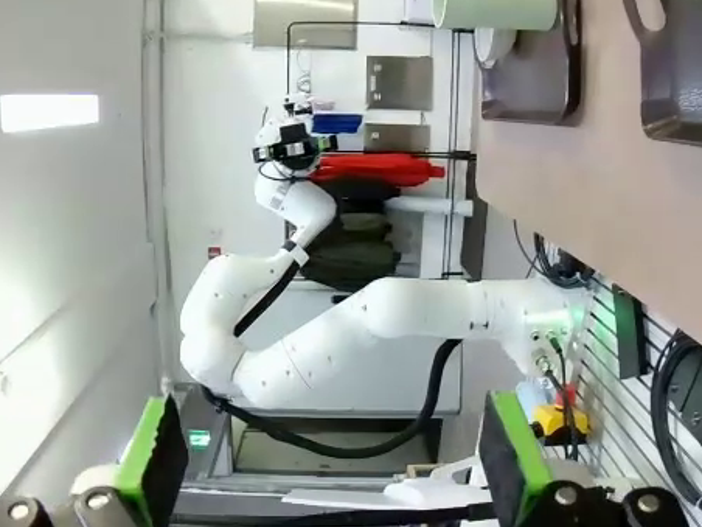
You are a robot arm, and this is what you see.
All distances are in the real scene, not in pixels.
the point at [407, 223] / the point at [427, 263] distance - 0.38 m
depth to the point at [427, 263] - 4.59 m
the point at [145, 33] to the point at [493, 216] dist - 2.90 m
